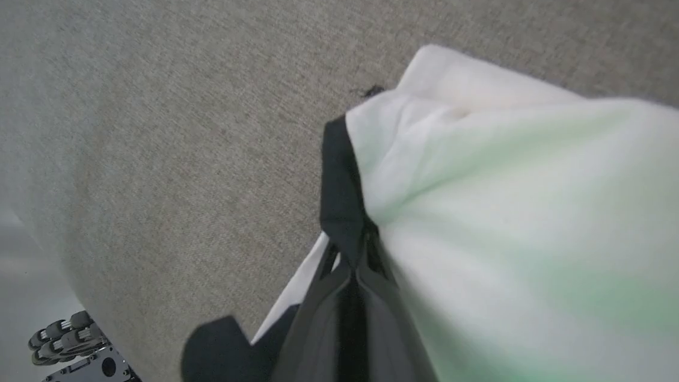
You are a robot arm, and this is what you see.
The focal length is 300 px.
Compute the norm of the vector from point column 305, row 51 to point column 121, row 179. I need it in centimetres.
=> about 10.7 cm
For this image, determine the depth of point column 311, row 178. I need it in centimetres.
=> about 11.6 cm
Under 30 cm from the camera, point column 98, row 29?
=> yes
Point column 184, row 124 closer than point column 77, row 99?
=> yes
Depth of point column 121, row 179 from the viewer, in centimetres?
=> about 14.5 cm
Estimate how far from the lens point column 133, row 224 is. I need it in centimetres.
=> about 14.3 cm
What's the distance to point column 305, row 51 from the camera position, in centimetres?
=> about 11.8 cm
